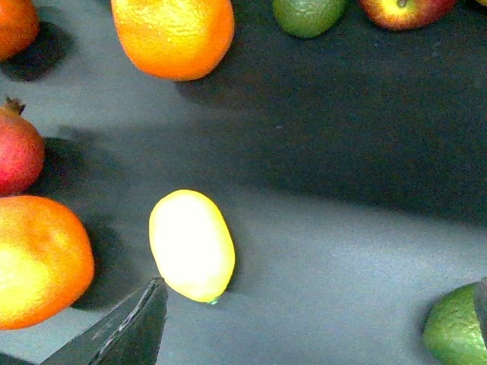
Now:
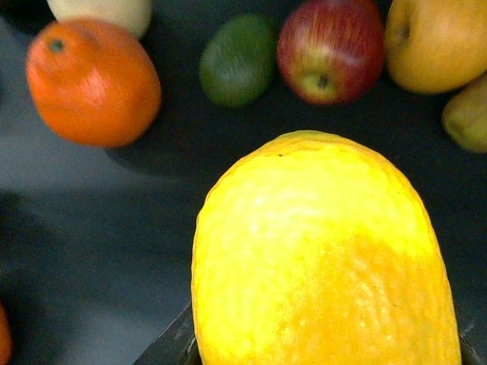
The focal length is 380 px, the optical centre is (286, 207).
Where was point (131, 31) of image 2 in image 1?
out of view
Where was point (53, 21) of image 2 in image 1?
out of view
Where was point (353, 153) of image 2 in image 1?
moved
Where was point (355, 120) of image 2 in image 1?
[432, 44]
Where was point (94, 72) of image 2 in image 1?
out of view
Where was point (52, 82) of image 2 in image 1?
[137, 3]
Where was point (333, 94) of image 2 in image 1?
[413, 12]
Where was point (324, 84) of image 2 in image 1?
[405, 0]
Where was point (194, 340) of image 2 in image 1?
on the gripper
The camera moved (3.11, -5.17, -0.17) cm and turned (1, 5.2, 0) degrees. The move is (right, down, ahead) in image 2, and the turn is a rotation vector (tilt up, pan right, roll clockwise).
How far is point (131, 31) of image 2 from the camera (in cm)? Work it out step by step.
Match in image 1: out of view, so can't triangulate
Estimated depth: about 32.3 cm
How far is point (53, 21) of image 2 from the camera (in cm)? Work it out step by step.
Match in image 1: out of view, so can't triangulate
Estimated depth: about 37.5 cm
